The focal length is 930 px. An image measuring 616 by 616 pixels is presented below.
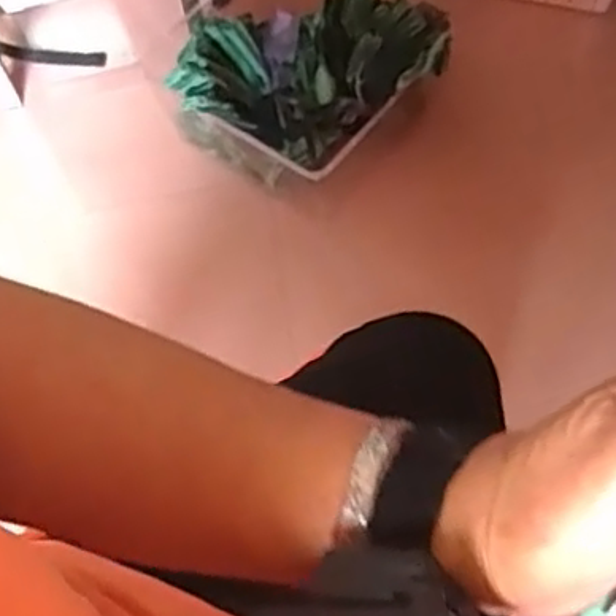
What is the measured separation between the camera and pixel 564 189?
52.89 inches

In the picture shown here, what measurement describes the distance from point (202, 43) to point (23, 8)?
1.406ft

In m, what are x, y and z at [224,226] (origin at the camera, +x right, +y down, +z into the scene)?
(-0.121, -0.118, 1.375)

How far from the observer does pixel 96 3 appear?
1.421m

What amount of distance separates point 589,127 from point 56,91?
2.618ft

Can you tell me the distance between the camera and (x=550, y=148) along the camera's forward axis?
136.5cm

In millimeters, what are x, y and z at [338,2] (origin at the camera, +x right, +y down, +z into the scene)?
(41, -386, 1210)

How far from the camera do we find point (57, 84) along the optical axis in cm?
144.0

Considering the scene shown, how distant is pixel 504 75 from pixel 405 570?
4.110 ft

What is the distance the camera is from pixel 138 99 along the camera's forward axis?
141.5 cm

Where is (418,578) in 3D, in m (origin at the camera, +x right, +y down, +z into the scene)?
(0.029, 0.070, 0.236)

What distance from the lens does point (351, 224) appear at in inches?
53.28

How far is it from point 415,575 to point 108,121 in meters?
1.275

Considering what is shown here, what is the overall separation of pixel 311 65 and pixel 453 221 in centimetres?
29.9

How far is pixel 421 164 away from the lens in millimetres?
1353

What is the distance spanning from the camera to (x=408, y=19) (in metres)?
1.183

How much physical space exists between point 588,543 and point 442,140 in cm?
119.0

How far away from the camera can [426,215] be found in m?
1.348
